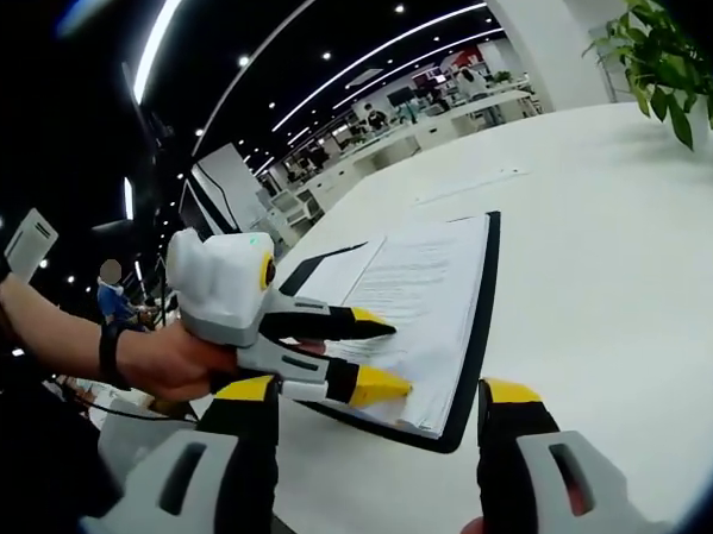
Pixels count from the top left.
### Compare the surface at (271, 131) with the surface at (333, 218): which one is closer to the camera?
the surface at (333, 218)

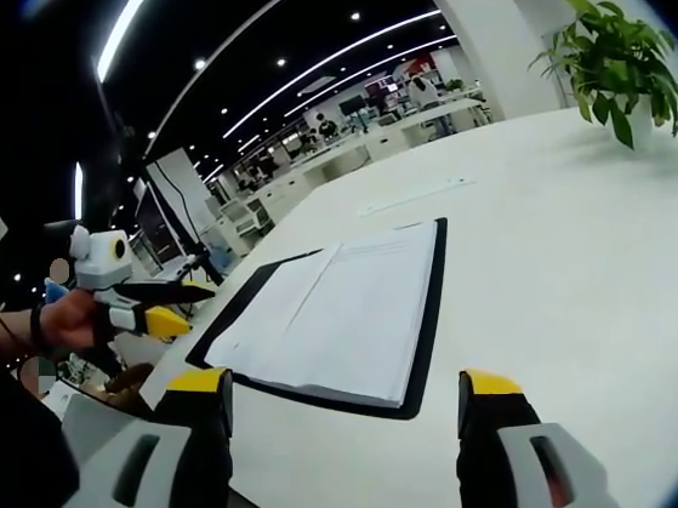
### Compare the surface at (533, 140) with the surface at (223, 399): which one is closer to the camera?
the surface at (223, 399)

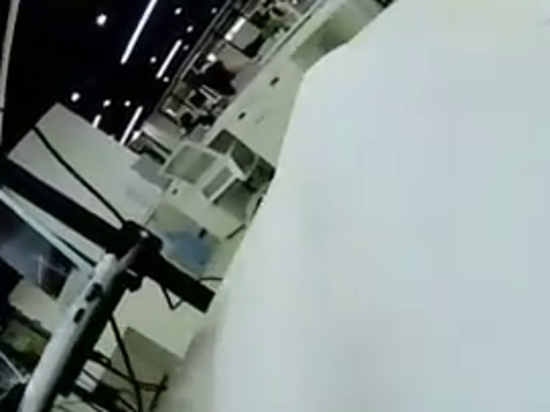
### Compare the surface at (177, 252) with the surface at (415, 281): which one is closer to the camera?
the surface at (415, 281)

